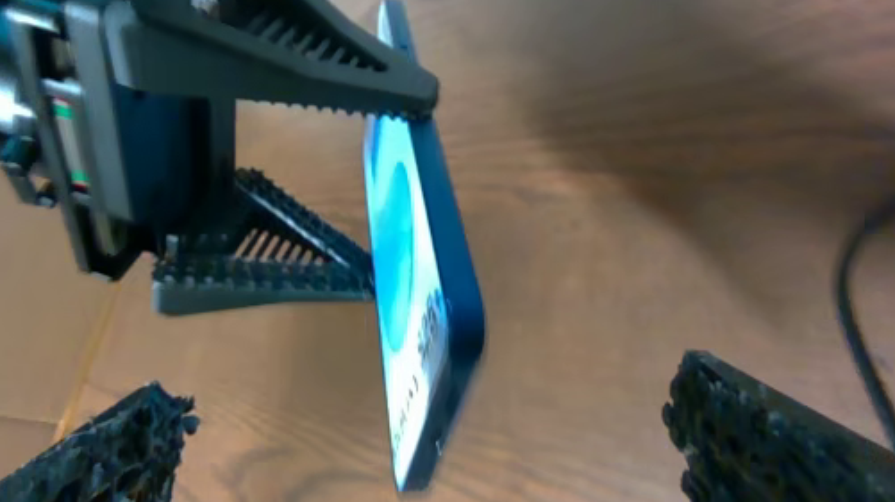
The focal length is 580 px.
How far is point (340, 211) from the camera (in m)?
0.520
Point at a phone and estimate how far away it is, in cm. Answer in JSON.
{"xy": [429, 301], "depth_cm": 11.6}
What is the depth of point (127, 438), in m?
0.076
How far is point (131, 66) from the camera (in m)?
0.131
